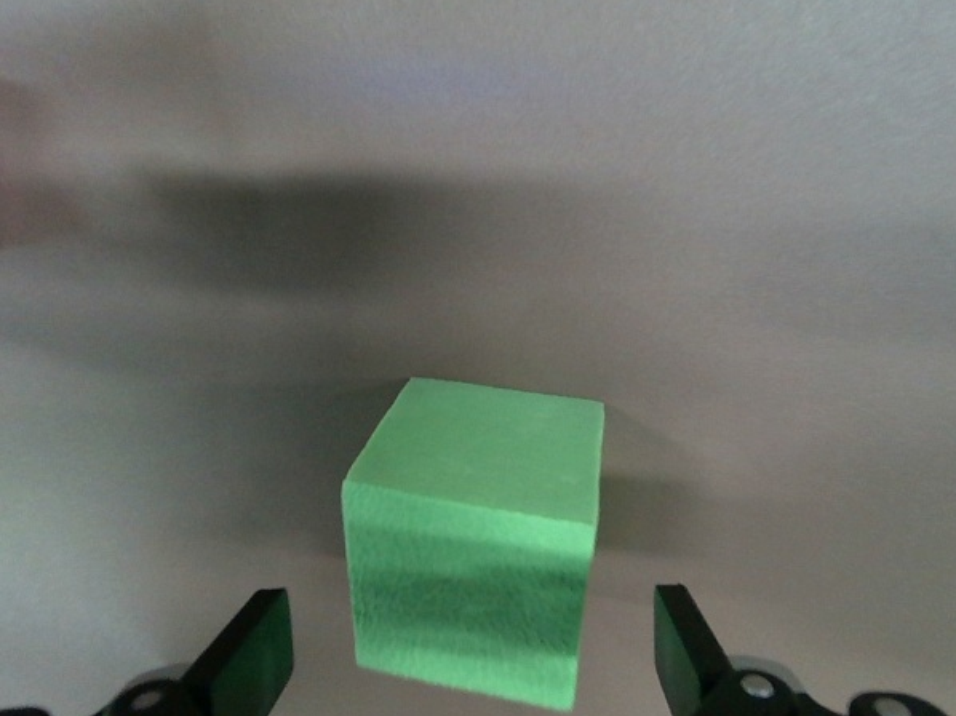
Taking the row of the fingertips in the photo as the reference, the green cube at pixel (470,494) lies above it.
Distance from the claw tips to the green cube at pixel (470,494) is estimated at 0.04 m.
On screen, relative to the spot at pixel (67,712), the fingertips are higher.
